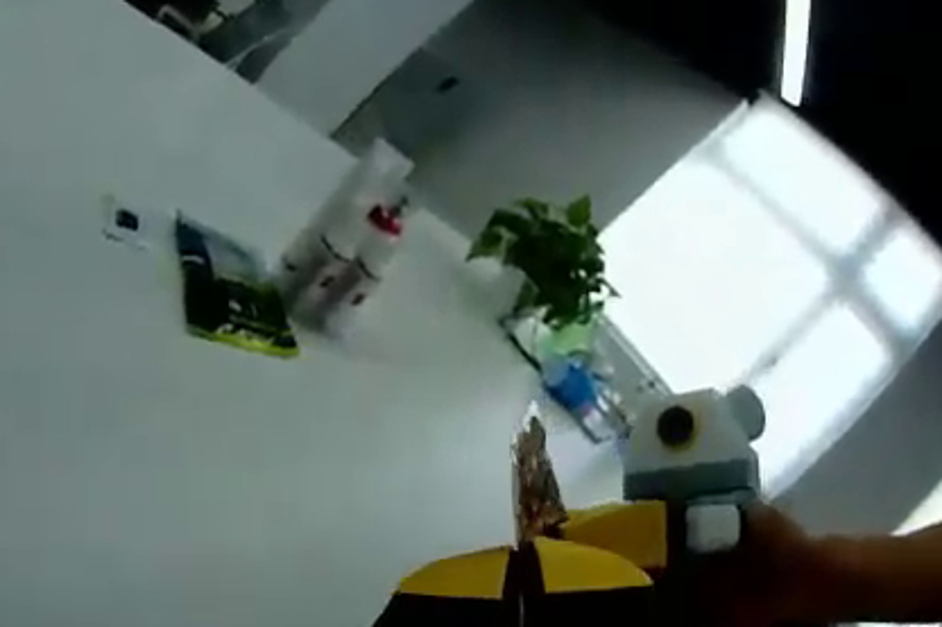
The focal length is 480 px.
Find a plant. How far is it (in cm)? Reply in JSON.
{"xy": [546, 243], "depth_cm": 118.2}
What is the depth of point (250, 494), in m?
0.247
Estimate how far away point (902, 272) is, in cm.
193.7
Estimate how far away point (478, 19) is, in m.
3.296
